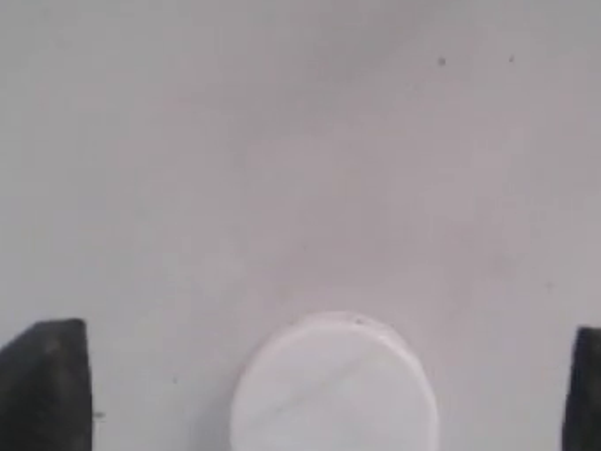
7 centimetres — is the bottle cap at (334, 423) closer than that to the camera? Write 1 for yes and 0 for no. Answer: 0
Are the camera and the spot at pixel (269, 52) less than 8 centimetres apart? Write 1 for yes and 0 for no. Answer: 0
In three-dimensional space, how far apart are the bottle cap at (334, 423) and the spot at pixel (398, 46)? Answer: 7.3 centimetres.
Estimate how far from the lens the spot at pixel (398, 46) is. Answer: 17.0 centimetres.
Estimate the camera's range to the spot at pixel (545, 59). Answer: 16.9 centimetres.
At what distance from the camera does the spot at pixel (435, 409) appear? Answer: 16.4 centimetres.
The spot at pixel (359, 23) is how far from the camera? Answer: 17.1 centimetres.
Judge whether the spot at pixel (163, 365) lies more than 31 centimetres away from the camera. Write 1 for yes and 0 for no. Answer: 0
